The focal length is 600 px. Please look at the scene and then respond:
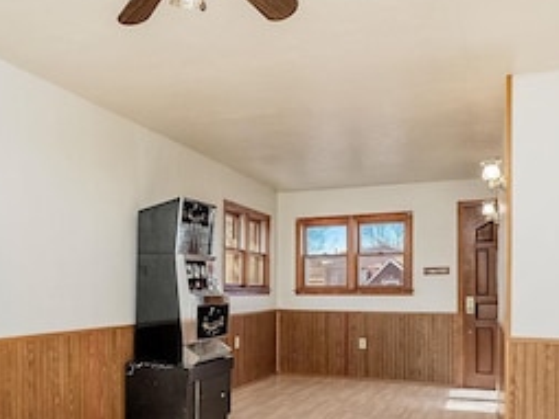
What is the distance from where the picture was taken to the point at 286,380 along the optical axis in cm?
737

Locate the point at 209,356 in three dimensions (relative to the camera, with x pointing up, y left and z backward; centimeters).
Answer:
(-117, 57, -457)

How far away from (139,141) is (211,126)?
2.00ft

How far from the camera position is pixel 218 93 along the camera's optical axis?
13.9 feet

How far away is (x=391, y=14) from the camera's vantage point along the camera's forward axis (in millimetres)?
3143

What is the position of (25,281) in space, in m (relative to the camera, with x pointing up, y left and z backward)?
(-0.45, 1.58, -3.51)

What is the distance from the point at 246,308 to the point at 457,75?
12.9 feet

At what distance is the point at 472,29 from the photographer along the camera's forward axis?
3375 mm

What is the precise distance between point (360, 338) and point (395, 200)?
1801 millimetres

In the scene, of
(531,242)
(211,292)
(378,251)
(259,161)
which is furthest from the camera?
(378,251)

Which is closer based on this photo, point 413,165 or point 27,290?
point 27,290

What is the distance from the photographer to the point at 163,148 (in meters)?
5.35

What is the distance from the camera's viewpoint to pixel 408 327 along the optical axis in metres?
7.60

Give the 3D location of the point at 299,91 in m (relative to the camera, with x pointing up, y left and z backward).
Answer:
(0.76, -0.10, -4.25)

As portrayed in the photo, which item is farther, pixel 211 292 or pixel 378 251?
pixel 378 251

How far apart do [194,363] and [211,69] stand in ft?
6.83

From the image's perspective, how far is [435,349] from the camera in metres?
7.47

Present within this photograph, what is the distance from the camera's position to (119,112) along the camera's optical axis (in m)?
4.62

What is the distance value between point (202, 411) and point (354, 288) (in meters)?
3.88

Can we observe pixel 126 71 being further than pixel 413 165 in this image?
No

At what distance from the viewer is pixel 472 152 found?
6191 millimetres

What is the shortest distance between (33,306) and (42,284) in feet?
0.53

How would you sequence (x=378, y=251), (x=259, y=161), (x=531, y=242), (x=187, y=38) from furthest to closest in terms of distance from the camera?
(x=378, y=251)
(x=259, y=161)
(x=531, y=242)
(x=187, y=38)
